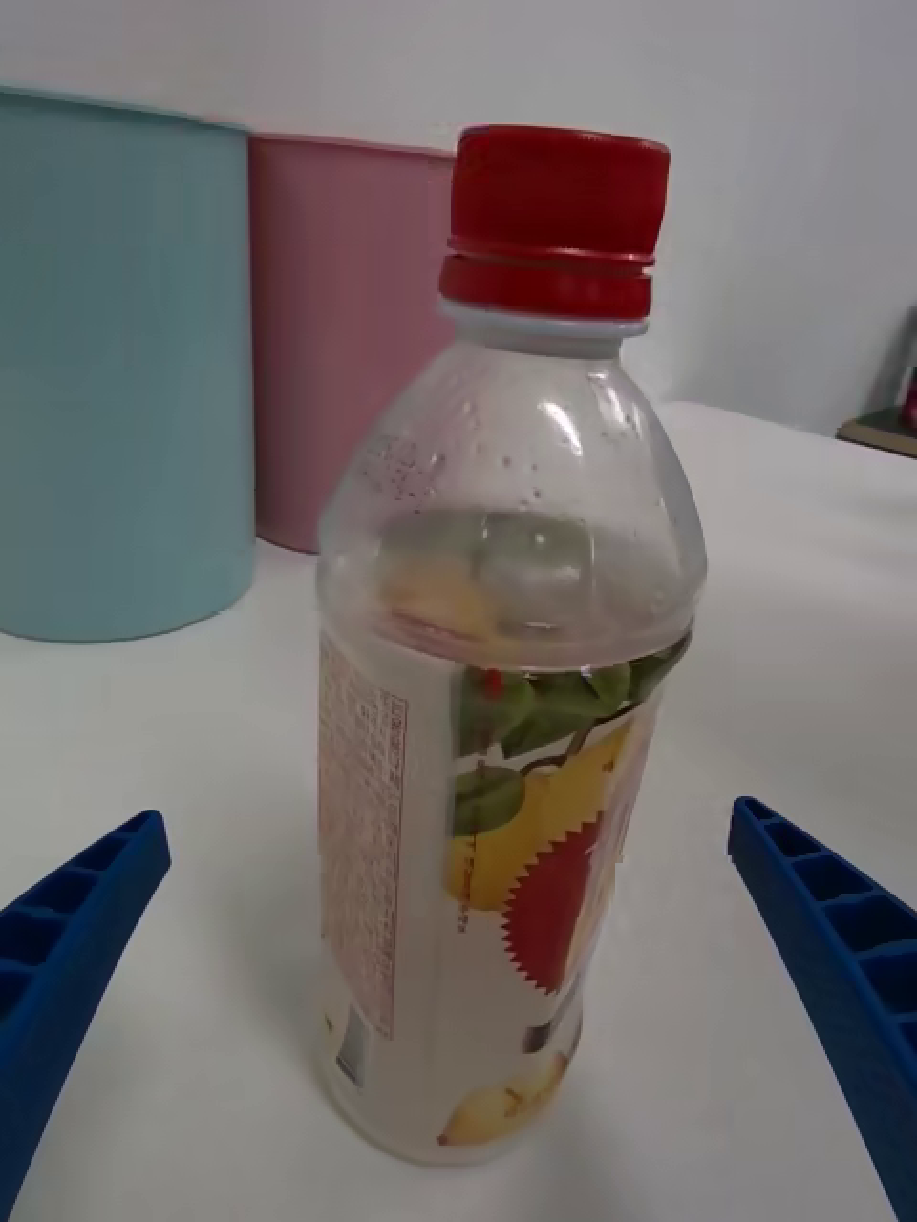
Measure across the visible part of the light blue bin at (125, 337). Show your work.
Real size ≈ 21.9 cm
Opposite edges: (127, 109), (127, 636)
Size in the image = 636 - 109 = 527 px
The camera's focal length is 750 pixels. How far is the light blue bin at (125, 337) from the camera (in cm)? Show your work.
Distance from the camera = focal length × real size / size in the image = 750 × 21.9 / 527 = 31.2 cm
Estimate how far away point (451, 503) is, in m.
0.107
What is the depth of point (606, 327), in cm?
10.4
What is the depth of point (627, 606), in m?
0.110
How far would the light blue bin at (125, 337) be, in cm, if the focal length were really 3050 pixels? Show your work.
Distance from the camera = focal length × real size / size in the image = 3050 × 21.9 / 527 = 126.7 cm
